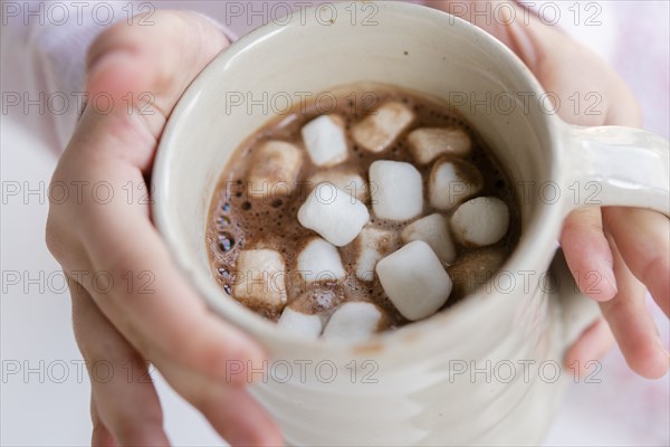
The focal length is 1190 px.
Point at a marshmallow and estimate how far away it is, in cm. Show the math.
Pixel: (414, 281)
Endpoints: (399, 250), (431, 314)
Span in the image = sqrt((431 - 399)^2 + (314 - 250)^2) = 72 px
Physical span: about 1.6 cm
Depth = focal length * physical span / span in the image = 1190 * 1.6 / 72 = 26.4 cm
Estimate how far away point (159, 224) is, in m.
0.244
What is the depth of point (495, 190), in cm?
28.4
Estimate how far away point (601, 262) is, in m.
0.284
